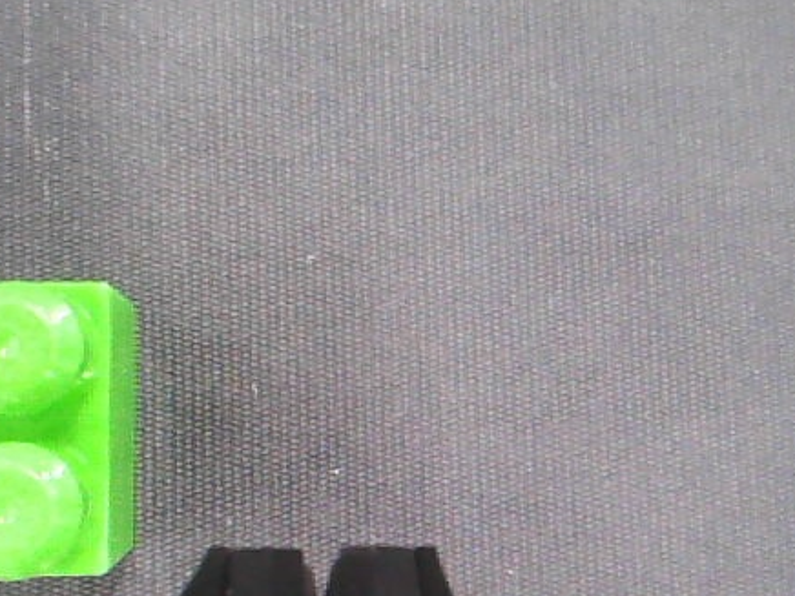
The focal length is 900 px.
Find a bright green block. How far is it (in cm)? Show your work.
Pixel: (41, 354)
Endpoints: (37, 575), (43, 284)
Span in the image = sqrt((43 - 37)**2 + (575 - 284)**2) = 291 px
Real span ~ 5.8 cm
Depth = focal length * real span / span in the image = 900 * 5.8 / 291 = 17.9 cm
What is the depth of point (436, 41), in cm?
23.4
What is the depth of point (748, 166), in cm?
23.6
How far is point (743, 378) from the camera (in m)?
0.231
